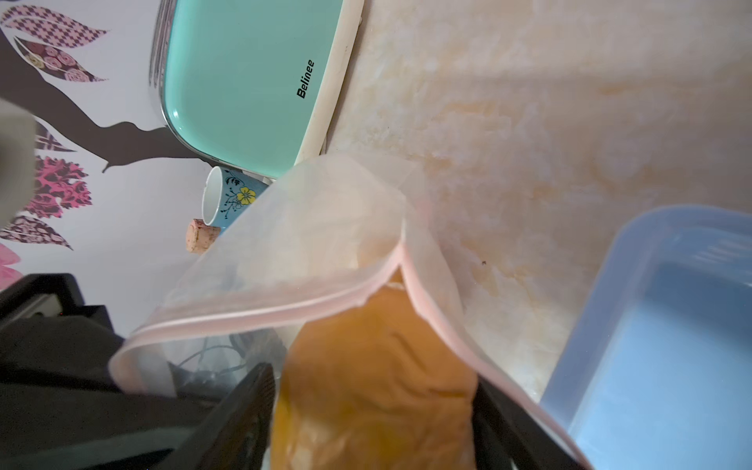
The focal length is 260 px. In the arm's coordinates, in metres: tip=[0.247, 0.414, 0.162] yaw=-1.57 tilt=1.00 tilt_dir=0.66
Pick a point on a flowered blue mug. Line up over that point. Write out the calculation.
Flowered blue mug: at (227, 199)
Spot straight below the gripper: (502, 340)
Error right in the image ≈ -0.303 m
Error up in the image ≈ 0.152 m
Image right, in the arm's axes = (cos(yaw), sin(yaw)) = (cos(-1.57), sin(-1.57)) = (0.001, -1.000)
Image up, in the arm's axes = (-sin(yaw), cos(yaw)) = (1.000, 0.001)
Move = error right * image right + error up * image up = -0.303 * (0.001, -1.000) + 0.152 * (1.000, 0.001) = (0.152, 0.303) m
Goal = tip + move = (0.247, 0.414) + (0.152, 0.303) = (0.399, 0.717) m
Length of the move = sqrt(0.152^2 + 0.303^2) = 0.339 m
Lined up to begin with (within 0.02 m)? 0.339 >= 0.02, so no
